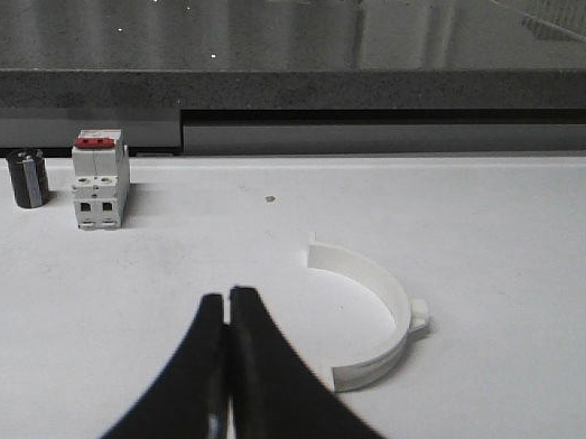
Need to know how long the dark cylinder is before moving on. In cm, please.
5.3 centimetres.
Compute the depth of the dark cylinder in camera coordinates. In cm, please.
47.6 centimetres.
